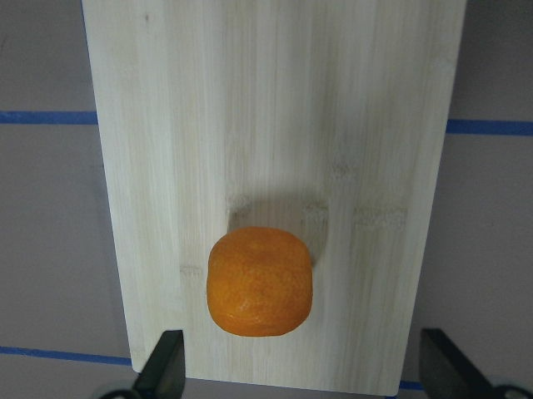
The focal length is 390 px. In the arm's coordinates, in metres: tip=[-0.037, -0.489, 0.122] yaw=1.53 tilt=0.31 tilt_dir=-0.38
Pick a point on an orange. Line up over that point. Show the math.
Orange: at (260, 274)
Spot straight below the gripper: (302, 248)
Offset right in the image ≈ -0.023 m
Offset up in the image ≈ -0.003 m
Image right, in the arm's axes = (cos(yaw), sin(yaw)) = (cos(1.53), sin(1.53)) = (0.041, 0.999)
Image up, in the arm's axes = (-sin(yaw), cos(yaw)) = (-0.999, 0.041)
Move = offset right * image right + offset up * image up = -0.023 * (0.041, 0.999) + (-0.003) * (-0.999, 0.041) = (0.002, -0.023) m
New position = tip + move = (-0.037, -0.489) + (0.002, -0.023) = (-0.035, -0.512) m
Length of the move = sqrt(0.002^2 + (-0.023)^2) = 0.023 m
Already lined up (within 0.02 m)? 0.023 >= 0.02, so no
